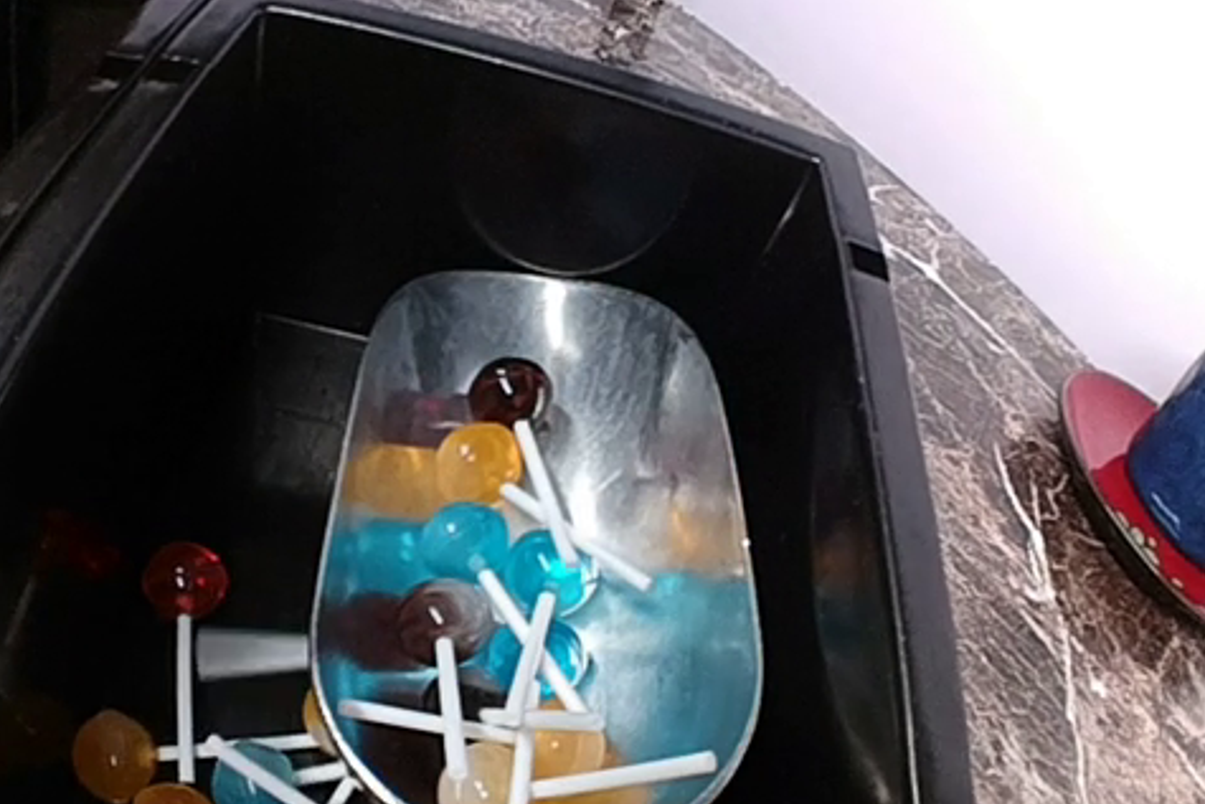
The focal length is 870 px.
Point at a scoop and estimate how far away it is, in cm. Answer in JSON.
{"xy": [638, 437], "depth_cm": 15.1}
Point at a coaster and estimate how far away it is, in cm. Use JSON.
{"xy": [1104, 412], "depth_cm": 35.8}
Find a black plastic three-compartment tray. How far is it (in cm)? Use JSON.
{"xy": [145, 366], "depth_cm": 12.1}
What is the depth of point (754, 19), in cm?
60.0
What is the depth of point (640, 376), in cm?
15.5
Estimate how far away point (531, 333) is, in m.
0.158
